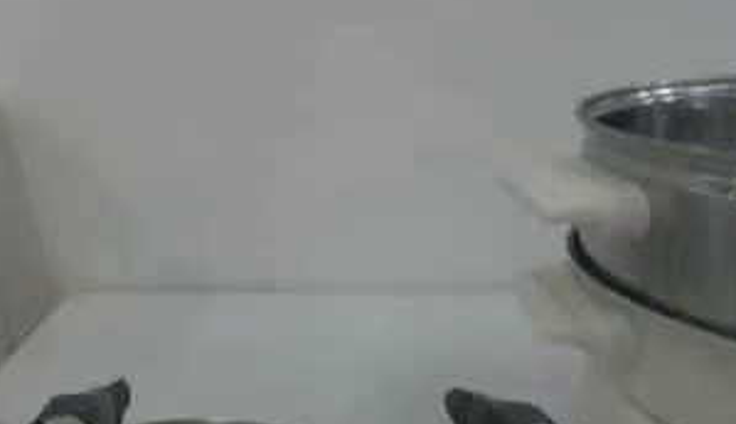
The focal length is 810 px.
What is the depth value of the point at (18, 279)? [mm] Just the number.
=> 810
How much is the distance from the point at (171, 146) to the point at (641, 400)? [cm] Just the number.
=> 51.5
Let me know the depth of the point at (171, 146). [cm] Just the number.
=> 77.3
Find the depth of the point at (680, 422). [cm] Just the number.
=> 37.8
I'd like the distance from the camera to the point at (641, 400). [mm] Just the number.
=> 397
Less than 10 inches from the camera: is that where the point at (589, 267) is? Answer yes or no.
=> no
